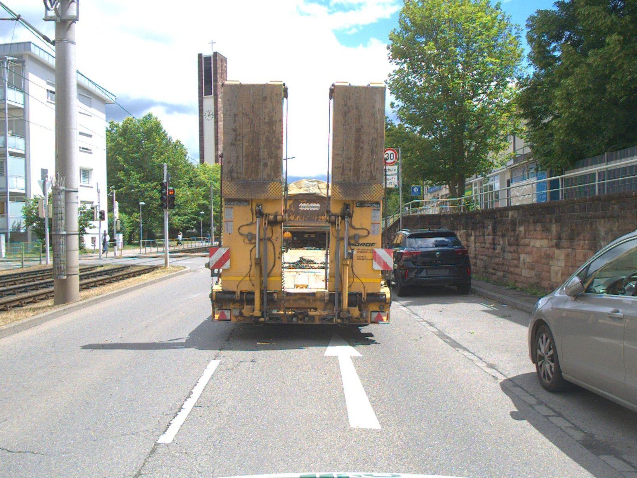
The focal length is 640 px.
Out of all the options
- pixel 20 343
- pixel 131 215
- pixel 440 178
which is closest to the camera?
pixel 20 343

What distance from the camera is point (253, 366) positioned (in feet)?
23.9

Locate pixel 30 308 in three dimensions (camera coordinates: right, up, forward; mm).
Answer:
(-6280, -1431, 13990)

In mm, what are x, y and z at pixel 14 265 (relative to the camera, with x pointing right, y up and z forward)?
(-13063, -1062, 27556)

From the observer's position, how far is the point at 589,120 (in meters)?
16.8

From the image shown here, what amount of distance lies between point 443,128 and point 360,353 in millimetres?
18035

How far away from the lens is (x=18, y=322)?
10.8m

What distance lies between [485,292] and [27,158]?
39.3 m

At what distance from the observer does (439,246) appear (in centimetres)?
1517

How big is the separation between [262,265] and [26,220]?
3970 centimetres

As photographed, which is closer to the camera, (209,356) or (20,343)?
(209,356)

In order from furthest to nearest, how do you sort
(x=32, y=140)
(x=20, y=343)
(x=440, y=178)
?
(x=32, y=140)
(x=440, y=178)
(x=20, y=343)

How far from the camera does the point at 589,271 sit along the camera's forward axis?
571 cm

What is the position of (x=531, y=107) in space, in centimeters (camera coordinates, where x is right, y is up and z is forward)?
(677, 397, 2040)

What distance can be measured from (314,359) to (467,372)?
182 cm

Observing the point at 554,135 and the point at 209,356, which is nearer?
the point at 209,356

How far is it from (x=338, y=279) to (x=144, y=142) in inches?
2370

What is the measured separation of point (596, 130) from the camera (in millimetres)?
17814

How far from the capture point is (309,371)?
23.9 ft

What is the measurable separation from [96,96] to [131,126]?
1101 centimetres

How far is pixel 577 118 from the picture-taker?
15905mm

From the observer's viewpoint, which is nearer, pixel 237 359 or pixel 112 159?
pixel 237 359

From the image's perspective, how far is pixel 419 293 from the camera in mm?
15962
